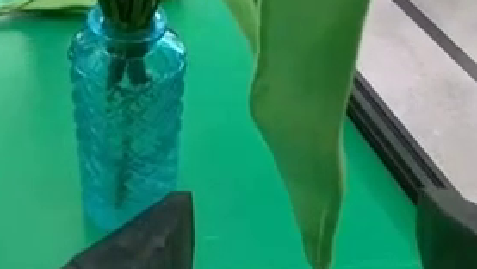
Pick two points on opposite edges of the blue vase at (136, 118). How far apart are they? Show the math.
True size ≈ 5.2 cm
Opposite edges: (76, 118), (179, 118)
Size in the image = 179 - 76 = 103 px
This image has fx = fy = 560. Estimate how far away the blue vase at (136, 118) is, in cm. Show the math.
Depth = focal length · true size / size in the image = 560 · 5.2 / 103 = 28.3 cm
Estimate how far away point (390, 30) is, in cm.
201.0
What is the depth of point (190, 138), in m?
0.39
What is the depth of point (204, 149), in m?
0.38
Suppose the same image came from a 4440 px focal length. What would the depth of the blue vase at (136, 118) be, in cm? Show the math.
Depth = focal length · true size / size in the image = 4440 · 5.2 / 103 = 224.2 cm
